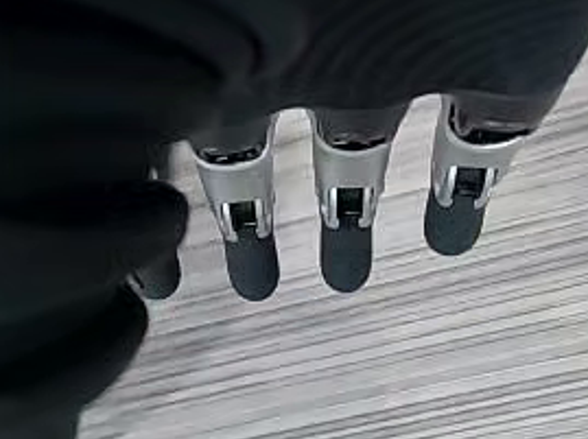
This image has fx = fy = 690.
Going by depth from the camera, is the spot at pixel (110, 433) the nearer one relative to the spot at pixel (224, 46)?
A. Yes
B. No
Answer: B
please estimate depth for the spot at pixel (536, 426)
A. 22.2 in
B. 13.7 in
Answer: A
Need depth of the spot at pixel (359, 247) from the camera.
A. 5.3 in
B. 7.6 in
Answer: B
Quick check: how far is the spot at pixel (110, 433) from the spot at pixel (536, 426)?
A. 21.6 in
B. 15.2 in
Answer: B
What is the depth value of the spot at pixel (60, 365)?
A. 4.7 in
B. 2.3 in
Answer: B
